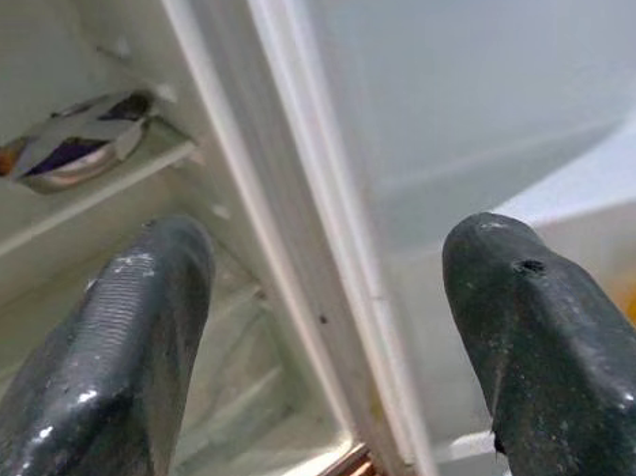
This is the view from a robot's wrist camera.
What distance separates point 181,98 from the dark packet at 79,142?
roughly 111 millimetres
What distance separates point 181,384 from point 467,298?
roughly 49 millimetres
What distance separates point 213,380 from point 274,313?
roughly 101 millimetres
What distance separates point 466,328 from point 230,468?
roughly 635 millimetres
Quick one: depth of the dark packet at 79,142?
roughly 473 millimetres
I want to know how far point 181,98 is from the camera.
roughly 433 millimetres
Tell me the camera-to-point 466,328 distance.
roughly 97 millimetres
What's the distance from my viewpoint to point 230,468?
roughly 663 millimetres
